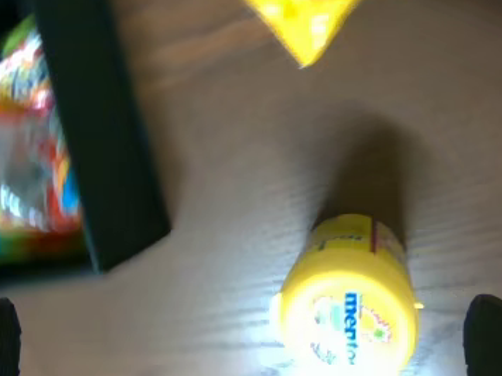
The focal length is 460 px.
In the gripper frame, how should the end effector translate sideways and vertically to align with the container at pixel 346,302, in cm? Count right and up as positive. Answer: 4.2, -4.8
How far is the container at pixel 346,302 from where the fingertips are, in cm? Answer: 9.2
